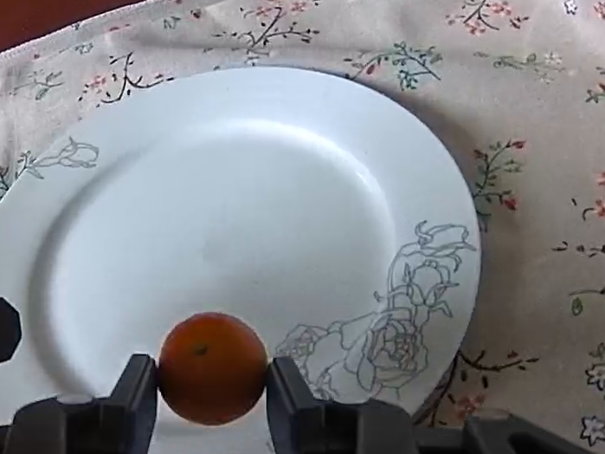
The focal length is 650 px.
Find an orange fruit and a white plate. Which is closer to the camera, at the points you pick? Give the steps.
Orange fruit: at (214, 362), depth ≈ 13.8 cm
White plate: at (291, 202), depth ≈ 25.6 cm
Compare the depths: 13.8 < 25.6
Answer: orange fruit
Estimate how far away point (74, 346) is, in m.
0.240
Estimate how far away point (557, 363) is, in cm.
18.3
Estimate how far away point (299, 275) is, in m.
0.234
